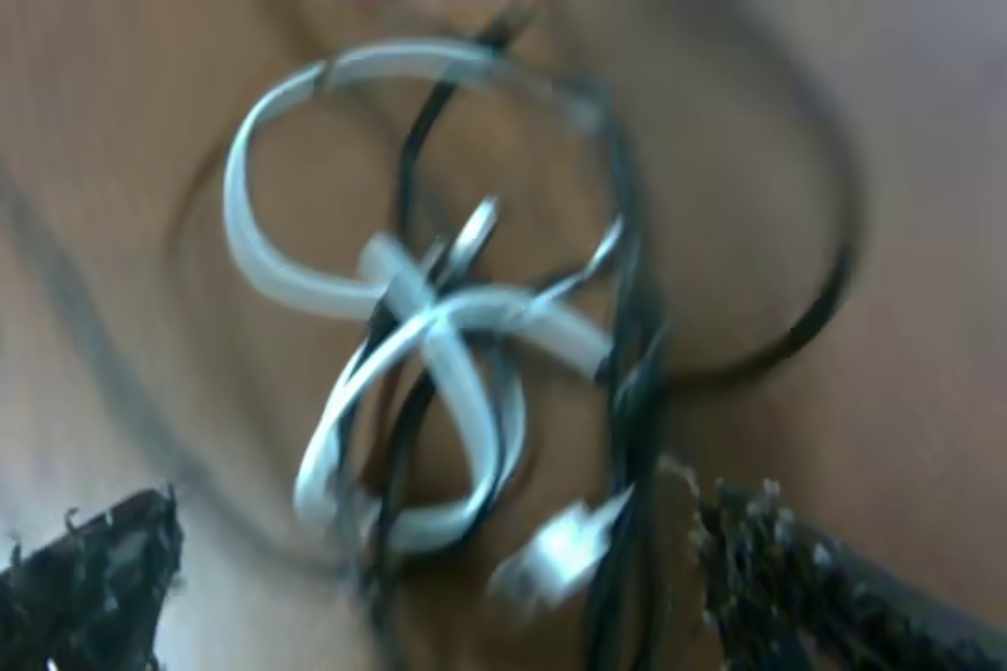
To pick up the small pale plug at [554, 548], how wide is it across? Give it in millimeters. Best guess: 21 mm.
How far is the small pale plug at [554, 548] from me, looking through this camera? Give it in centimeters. It's 18.6 cm away.
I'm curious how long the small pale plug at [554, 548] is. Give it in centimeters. Estimated 5.3 cm.
